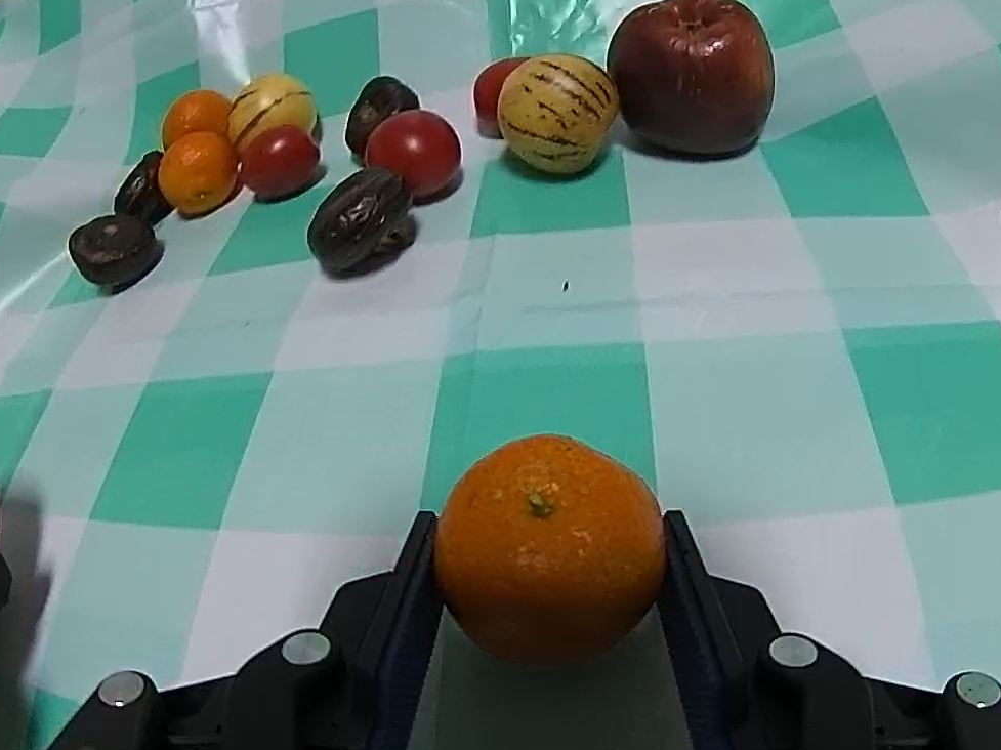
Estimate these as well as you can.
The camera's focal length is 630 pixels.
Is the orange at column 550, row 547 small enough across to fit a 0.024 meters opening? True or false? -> false
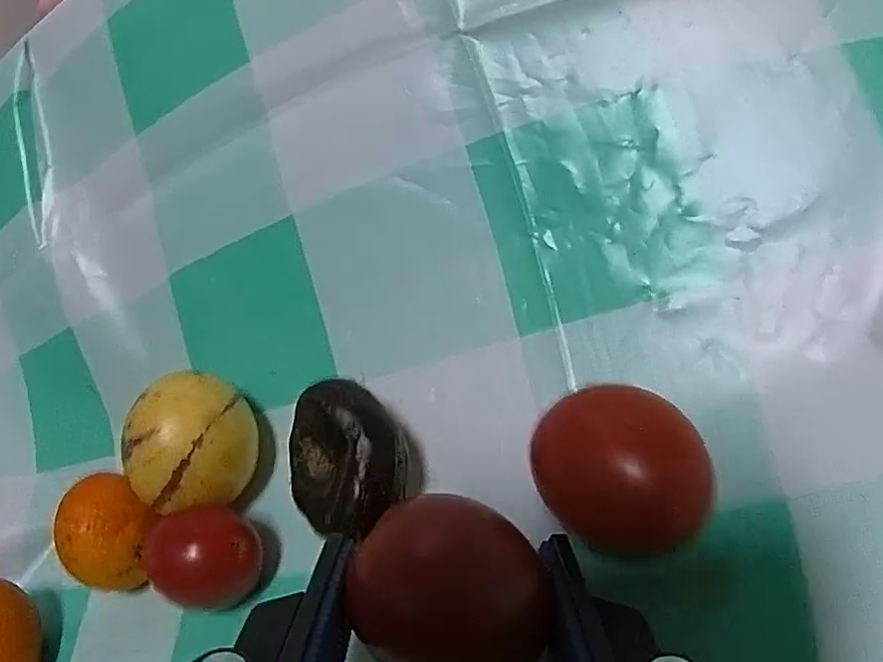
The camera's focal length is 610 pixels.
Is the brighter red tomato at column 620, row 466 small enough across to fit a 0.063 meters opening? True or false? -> true
